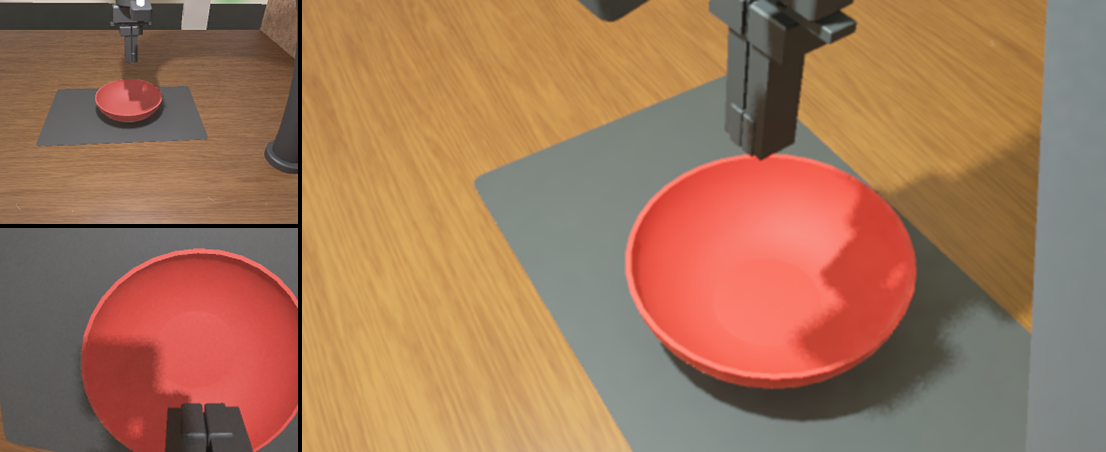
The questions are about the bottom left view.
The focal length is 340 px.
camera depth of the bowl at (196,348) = 11.5 inches
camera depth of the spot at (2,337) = 12.1 inches
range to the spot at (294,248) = 10.4 inches
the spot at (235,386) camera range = 11.7 inches
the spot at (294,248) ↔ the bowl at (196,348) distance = 4.9 inches
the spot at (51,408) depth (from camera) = 12.8 inches
